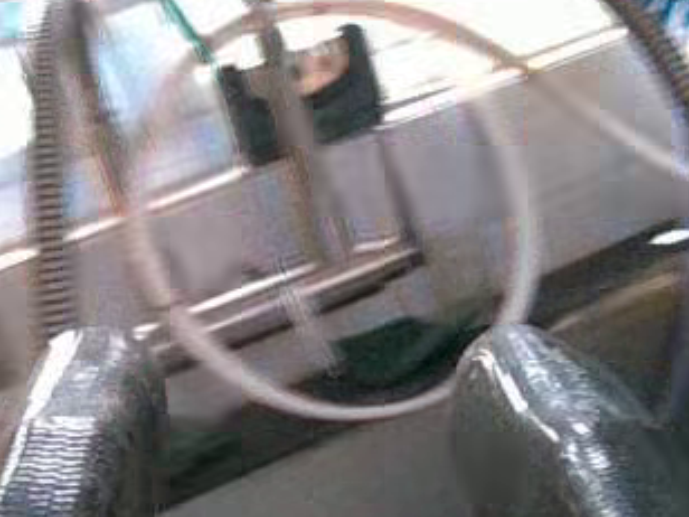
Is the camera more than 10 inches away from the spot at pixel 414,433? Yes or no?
yes
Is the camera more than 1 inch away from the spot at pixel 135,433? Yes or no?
yes
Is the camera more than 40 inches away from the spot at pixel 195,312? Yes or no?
no
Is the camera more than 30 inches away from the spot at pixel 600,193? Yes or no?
no
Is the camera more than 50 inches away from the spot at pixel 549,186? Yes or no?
no
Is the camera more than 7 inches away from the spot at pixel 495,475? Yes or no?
no
